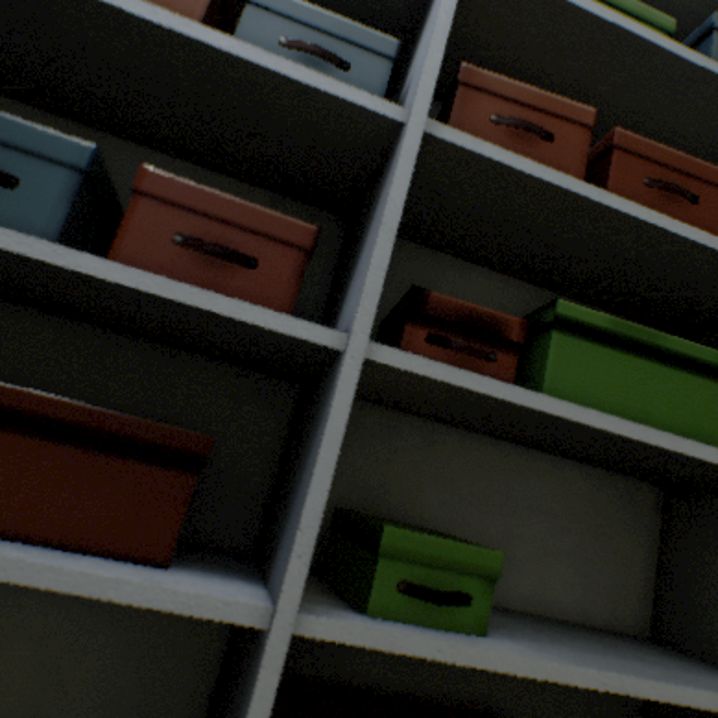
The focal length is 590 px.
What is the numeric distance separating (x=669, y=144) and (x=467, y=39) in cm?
44

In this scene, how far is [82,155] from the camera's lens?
647 mm

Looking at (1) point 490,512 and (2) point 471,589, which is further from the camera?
(1) point 490,512

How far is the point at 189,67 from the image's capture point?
74 cm

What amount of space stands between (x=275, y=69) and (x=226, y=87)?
94 mm

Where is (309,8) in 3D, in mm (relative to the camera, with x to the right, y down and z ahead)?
(-64, -468, 763)

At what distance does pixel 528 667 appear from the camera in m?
0.66

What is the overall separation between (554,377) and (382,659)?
525 millimetres

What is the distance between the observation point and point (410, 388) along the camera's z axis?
2.58 ft

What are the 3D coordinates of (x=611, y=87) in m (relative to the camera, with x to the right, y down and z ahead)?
(0.44, -0.47, 0.96)

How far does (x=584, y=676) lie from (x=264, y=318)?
539mm

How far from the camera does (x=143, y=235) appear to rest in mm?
659

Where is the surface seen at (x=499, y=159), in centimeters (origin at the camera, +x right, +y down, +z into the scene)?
(19, -27, 75)

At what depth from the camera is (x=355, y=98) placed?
2.35 ft

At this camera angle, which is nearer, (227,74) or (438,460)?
(227,74)

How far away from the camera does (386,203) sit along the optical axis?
685 millimetres

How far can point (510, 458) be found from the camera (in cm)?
105

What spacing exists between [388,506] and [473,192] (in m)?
0.52

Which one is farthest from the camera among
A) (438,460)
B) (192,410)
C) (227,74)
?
(438,460)

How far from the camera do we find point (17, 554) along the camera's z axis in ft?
1.92

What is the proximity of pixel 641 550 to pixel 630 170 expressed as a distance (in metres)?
0.69

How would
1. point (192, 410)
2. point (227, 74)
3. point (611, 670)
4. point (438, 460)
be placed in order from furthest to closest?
point (438, 460), point (192, 410), point (227, 74), point (611, 670)
